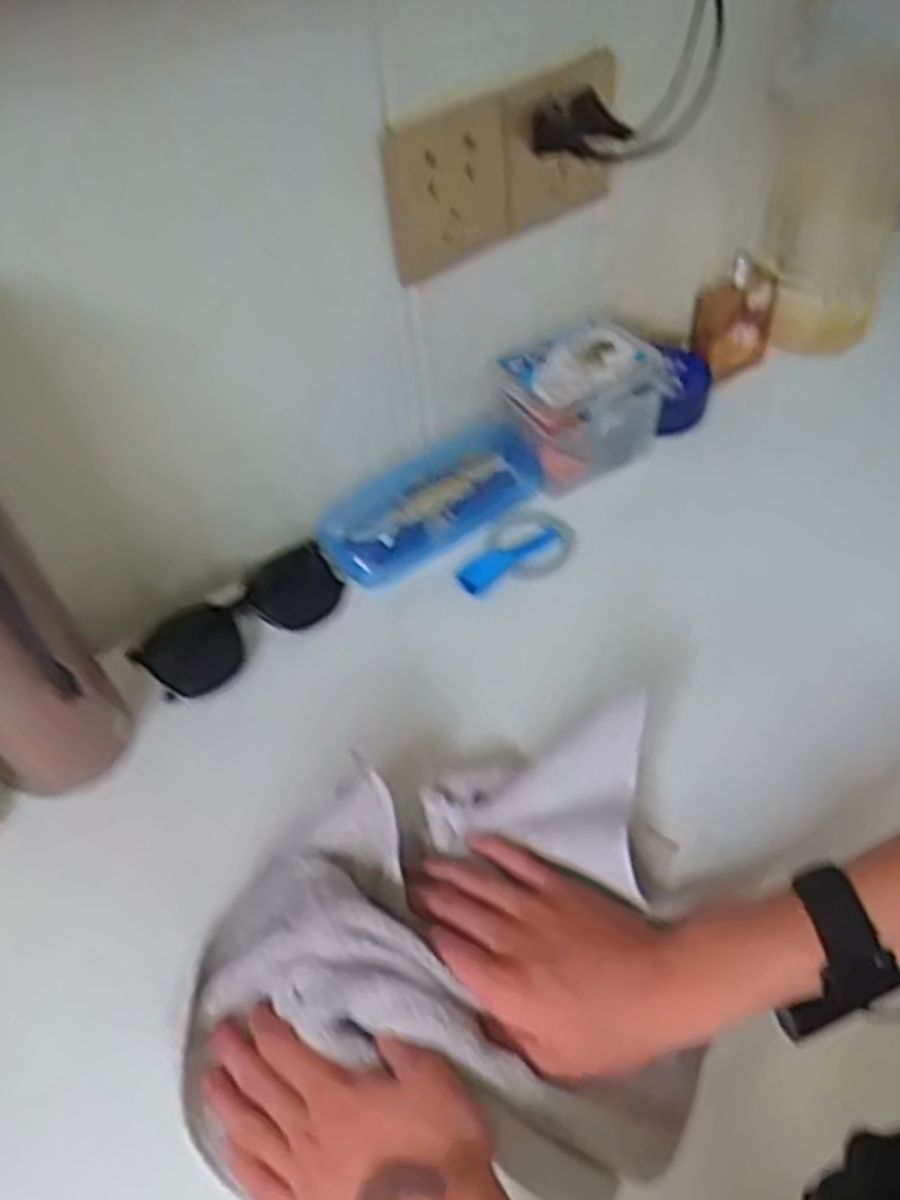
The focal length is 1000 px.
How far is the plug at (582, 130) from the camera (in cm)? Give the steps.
Edge pixels: (530, 132), (634, 132)
Physical span ≈ 6.4 cm
Apparent span = 634 − 530 = 104 px
Depth = focal length × physical span / apparent span = 1000 × 6.4 / 104 = 61.5 cm
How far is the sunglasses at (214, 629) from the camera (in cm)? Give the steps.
Edge pixels: (154, 680), (329, 562)
Physical span ≈ 13.6 cm
Apparent span = √((329 − 154)² + (680 − 562)²) = 211 px
Depth = focal length × physical span / apparent span = 1000 × 13.6 / 211 = 64.5 cm
